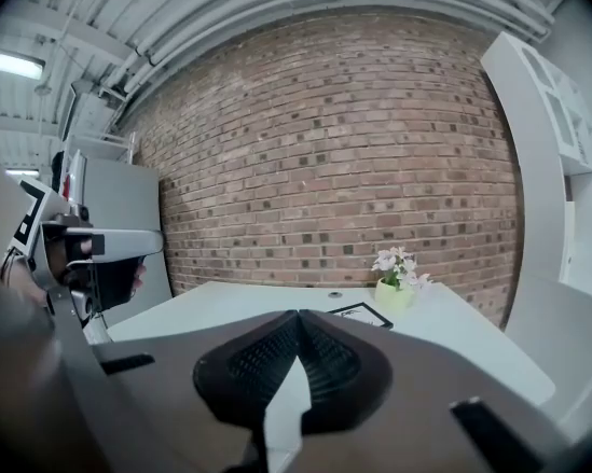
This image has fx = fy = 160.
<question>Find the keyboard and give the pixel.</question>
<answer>Not in the image.</answer>
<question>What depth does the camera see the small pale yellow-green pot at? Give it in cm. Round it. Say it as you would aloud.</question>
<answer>Forty-six centimetres.</answer>
